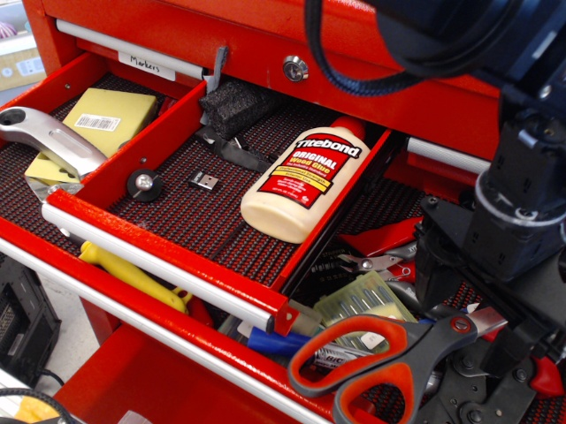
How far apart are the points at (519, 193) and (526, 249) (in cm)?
3.2
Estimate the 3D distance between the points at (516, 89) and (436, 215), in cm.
13.3
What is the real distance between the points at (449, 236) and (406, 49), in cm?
15.8
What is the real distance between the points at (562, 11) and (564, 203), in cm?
10.1
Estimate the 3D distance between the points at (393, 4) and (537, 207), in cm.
13.3
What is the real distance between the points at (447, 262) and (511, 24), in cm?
19.1
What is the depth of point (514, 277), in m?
0.26
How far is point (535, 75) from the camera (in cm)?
16.7
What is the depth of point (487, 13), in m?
0.13
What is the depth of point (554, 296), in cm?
25.3
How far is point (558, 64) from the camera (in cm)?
16.1
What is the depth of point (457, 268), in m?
0.29
